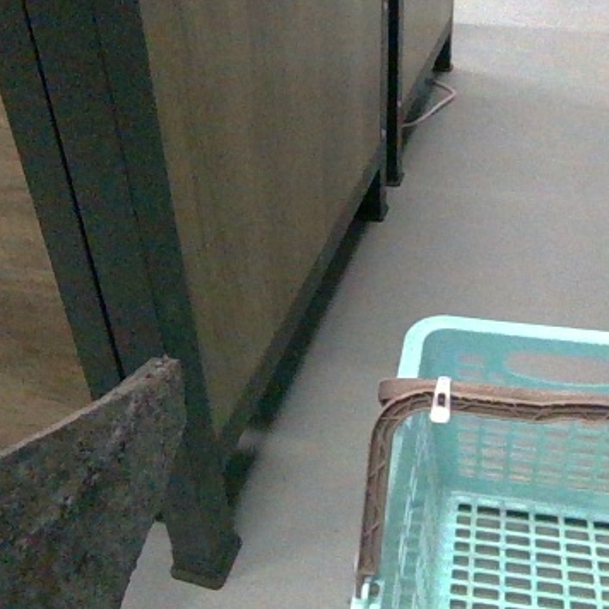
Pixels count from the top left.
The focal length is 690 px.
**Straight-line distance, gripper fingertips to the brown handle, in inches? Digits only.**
12.1

